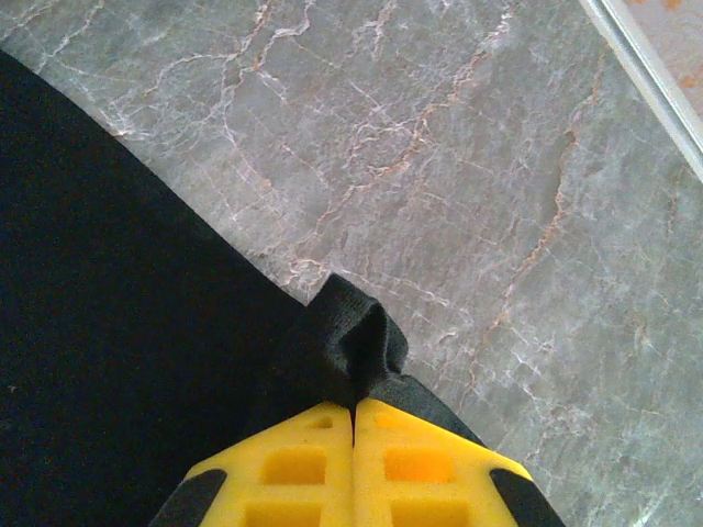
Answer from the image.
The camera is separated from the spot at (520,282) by 0.16 m.
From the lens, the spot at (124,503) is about 0.11 m away.
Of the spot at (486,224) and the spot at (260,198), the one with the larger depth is the spot at (486,224).
